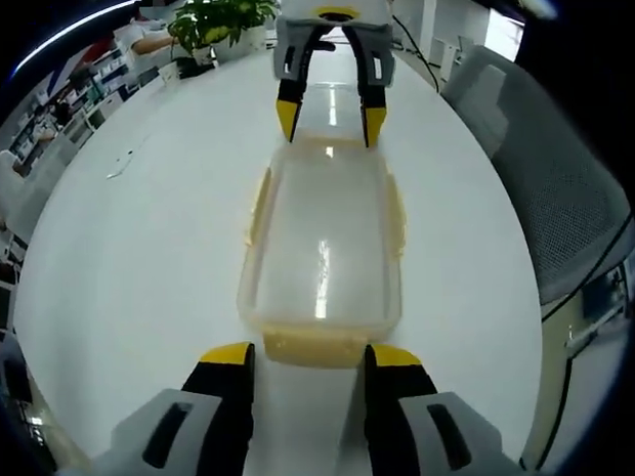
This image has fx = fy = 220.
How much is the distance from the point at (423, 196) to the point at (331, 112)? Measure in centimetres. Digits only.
17.1
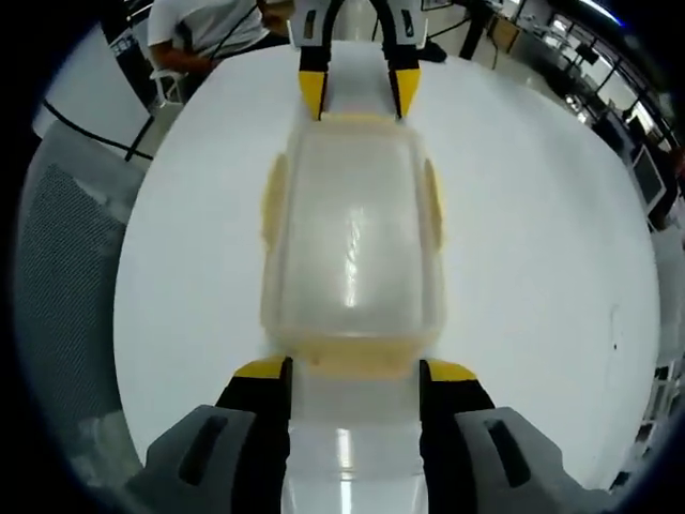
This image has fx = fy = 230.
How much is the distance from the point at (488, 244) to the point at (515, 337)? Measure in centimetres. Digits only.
7.4
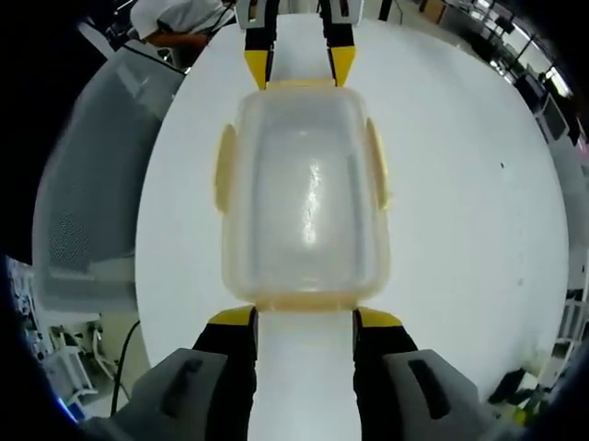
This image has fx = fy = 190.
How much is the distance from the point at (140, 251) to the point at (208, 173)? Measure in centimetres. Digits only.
14.6
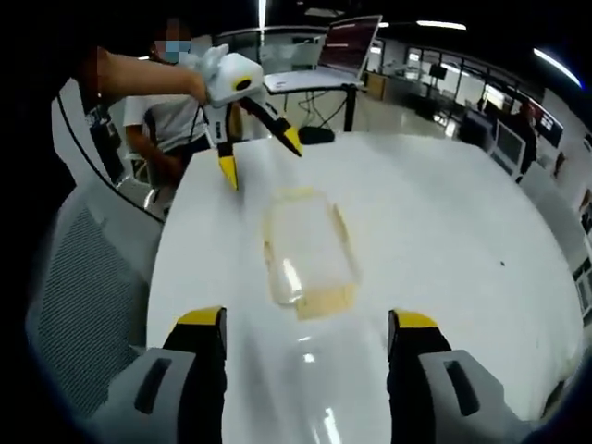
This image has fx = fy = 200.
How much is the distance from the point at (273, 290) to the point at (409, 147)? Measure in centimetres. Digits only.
53.0
